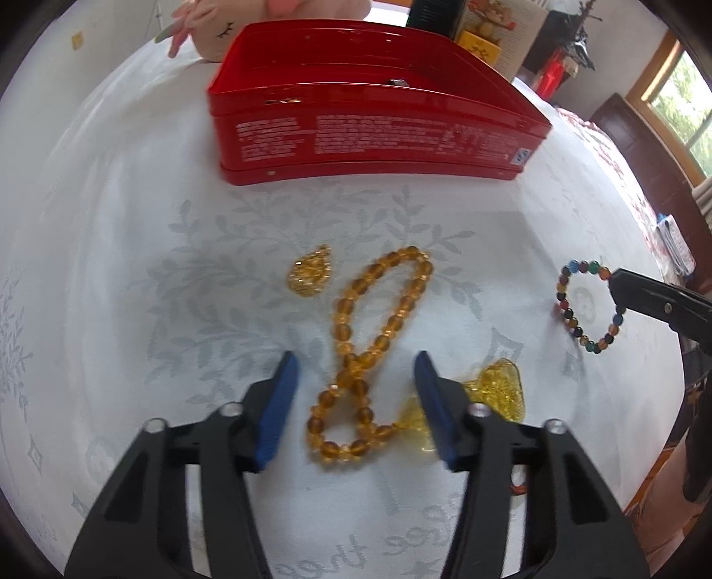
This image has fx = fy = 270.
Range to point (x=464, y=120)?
6in
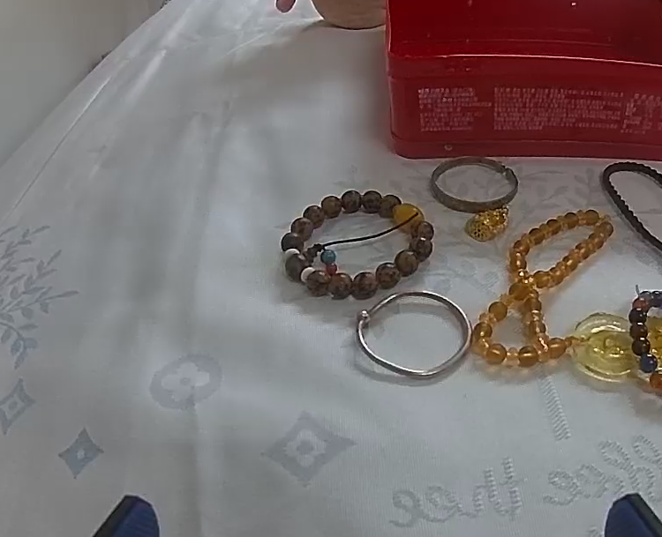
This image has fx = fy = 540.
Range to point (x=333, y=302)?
10in
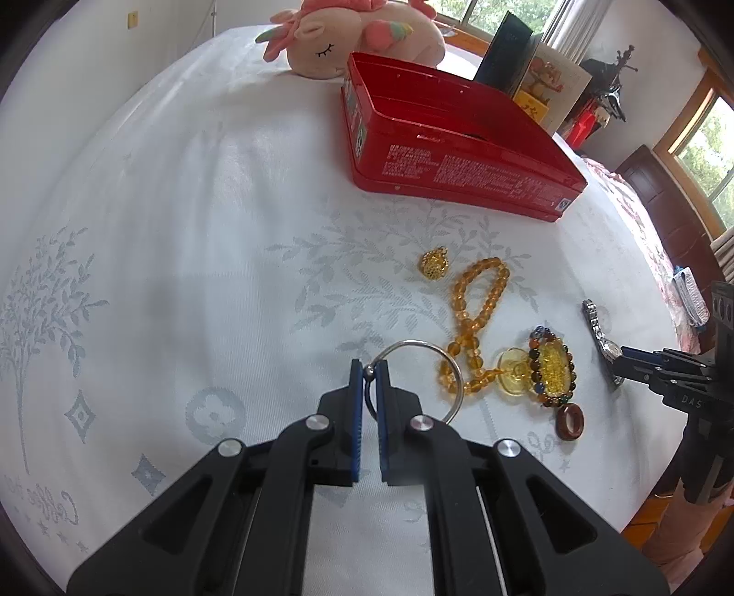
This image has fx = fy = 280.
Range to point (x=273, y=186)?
8in
